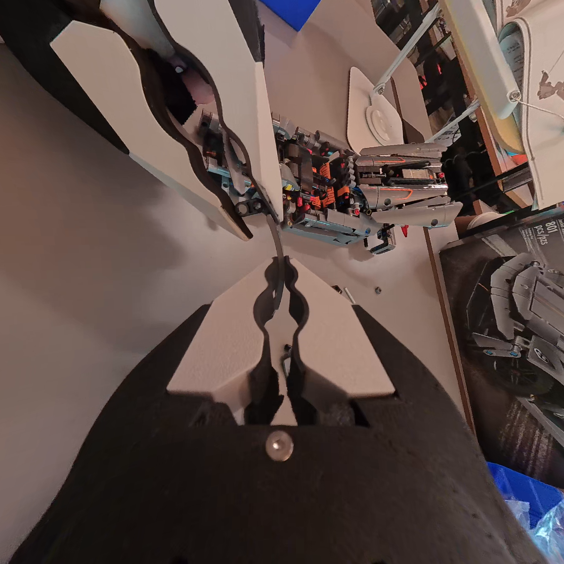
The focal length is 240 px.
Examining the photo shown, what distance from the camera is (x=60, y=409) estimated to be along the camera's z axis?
140 mm

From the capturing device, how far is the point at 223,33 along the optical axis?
0.291ft

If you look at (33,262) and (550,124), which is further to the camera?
(550,124)

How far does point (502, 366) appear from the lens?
1.271ft

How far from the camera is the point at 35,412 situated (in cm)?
13.4

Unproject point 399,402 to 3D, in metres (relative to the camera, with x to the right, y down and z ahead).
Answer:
(0.030, 0.031, 0.061)

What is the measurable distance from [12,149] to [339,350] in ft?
0.772

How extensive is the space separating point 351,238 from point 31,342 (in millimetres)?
298

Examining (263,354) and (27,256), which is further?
(27,256)

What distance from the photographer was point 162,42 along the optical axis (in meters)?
0.108

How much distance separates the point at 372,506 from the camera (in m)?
0.041

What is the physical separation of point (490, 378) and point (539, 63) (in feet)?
1.446

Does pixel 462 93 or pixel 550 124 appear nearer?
pixel 550 124

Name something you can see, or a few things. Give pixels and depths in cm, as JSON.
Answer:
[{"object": "thin dark curved strip", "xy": [277, 244], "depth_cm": 13.0}, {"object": "set box", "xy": [518, 320], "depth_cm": 37.8}, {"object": "counter", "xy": [91, 274], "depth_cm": 16.3}, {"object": "half-built lego car", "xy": [351, 189], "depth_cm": 27.5}]

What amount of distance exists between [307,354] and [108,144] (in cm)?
22.6

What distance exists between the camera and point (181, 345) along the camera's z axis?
0.077 meters

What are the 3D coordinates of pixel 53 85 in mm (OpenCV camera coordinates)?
(-90, -77, 93)

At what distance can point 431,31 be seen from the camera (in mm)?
1725
